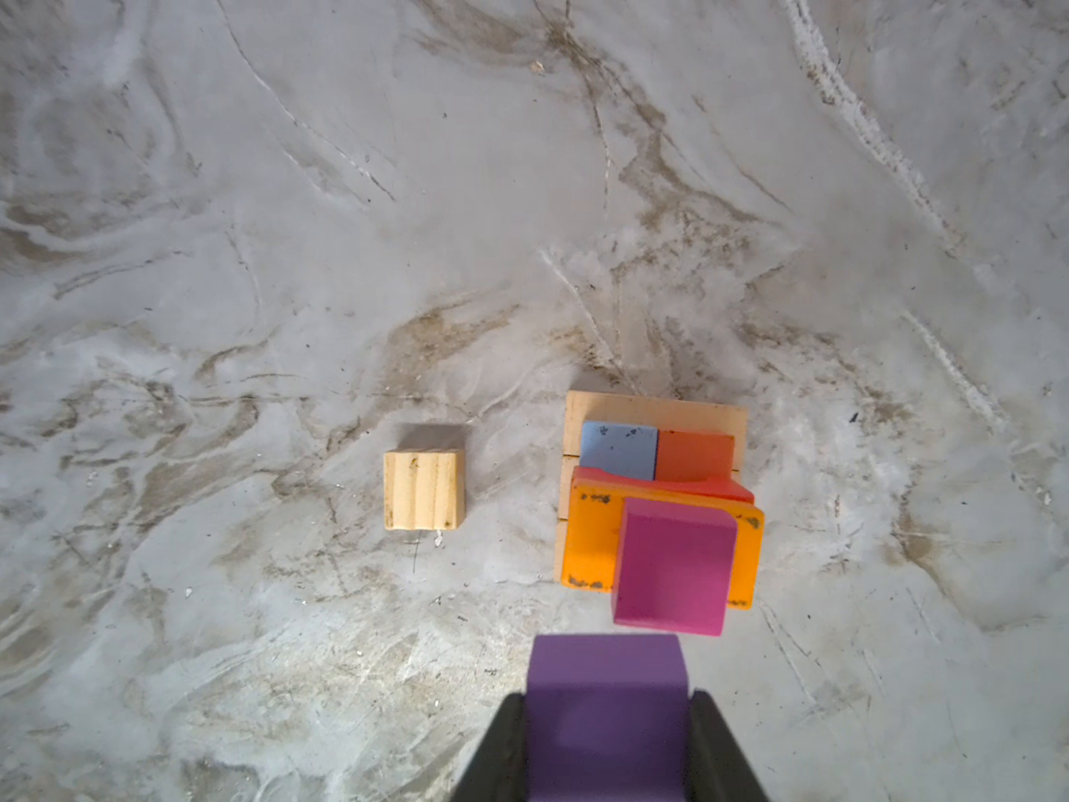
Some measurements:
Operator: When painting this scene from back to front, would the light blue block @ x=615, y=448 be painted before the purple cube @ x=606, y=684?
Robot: Yes.
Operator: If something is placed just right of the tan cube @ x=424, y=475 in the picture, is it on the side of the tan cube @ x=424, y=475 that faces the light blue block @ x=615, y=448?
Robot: Yes.
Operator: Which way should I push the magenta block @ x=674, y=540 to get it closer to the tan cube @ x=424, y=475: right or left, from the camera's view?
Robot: Left.
